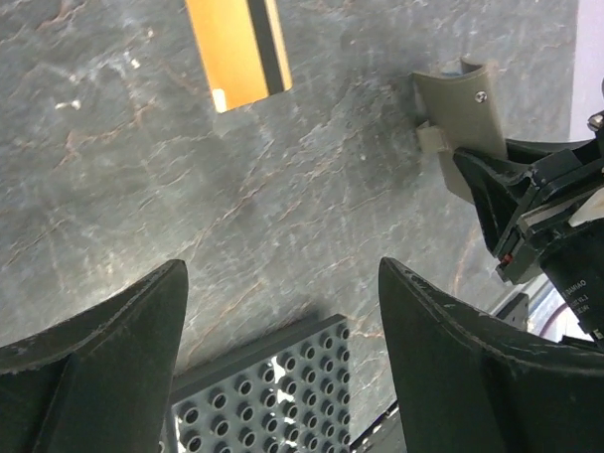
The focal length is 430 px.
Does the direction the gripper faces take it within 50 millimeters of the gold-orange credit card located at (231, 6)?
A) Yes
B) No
A)

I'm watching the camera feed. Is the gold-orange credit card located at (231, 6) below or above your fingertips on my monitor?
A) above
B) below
A)

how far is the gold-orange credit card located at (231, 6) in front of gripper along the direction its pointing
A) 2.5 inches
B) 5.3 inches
B)

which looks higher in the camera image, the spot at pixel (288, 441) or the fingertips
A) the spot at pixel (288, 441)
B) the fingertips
B)

